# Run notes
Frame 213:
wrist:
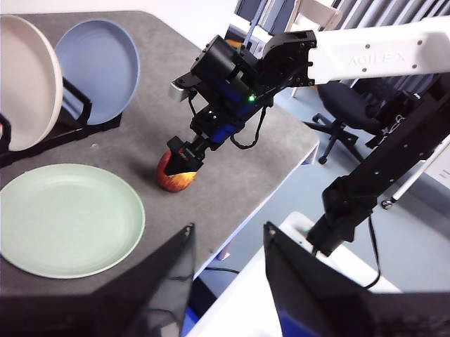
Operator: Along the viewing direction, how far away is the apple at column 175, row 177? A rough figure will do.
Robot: Around 57cm
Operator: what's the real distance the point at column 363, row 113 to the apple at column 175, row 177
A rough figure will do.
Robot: Around 201cm
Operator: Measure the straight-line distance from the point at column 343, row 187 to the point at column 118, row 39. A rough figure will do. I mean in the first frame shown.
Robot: Around 49cm
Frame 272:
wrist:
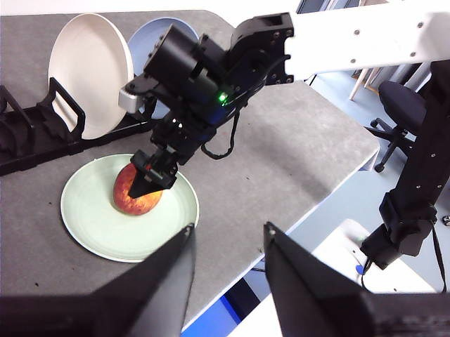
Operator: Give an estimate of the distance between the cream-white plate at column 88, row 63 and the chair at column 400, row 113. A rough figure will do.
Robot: Around 206cm
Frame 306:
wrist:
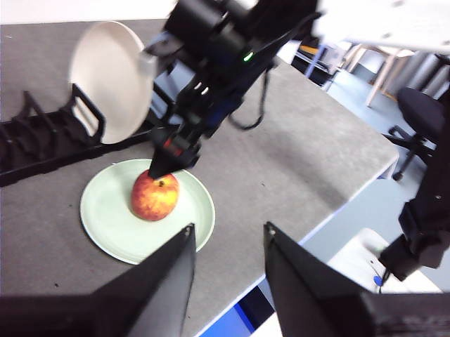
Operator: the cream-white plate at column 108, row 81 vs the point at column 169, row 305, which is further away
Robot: The cream-white plate at column 108, row 81
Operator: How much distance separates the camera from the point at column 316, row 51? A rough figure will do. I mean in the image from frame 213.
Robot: Around 40cm
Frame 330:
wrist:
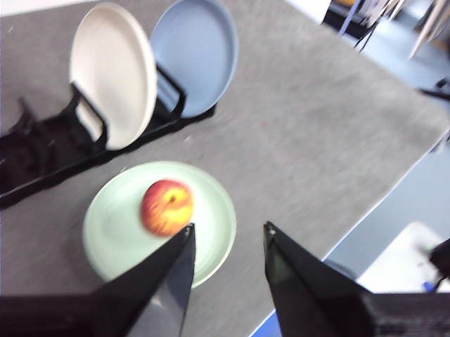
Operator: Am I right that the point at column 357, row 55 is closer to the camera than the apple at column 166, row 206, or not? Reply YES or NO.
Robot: NO
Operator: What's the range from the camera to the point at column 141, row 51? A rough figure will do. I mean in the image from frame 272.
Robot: Around 65cm
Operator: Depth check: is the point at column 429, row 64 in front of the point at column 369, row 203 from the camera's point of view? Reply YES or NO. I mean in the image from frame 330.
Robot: NO
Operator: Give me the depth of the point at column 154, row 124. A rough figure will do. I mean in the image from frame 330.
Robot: Around 56cm
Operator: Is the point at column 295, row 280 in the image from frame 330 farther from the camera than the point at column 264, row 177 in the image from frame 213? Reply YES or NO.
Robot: NO
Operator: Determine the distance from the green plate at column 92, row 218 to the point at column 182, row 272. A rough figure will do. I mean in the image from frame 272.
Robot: Around 40cm
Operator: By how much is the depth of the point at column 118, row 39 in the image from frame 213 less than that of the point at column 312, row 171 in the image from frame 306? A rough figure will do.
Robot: 13cm
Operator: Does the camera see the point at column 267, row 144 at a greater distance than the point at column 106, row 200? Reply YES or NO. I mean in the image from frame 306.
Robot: YES
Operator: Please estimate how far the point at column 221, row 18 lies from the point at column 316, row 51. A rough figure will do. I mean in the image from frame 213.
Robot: Around 138cm
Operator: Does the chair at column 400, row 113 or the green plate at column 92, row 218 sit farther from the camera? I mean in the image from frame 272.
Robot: The chair
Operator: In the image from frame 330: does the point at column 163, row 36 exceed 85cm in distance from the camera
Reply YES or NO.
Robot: NO
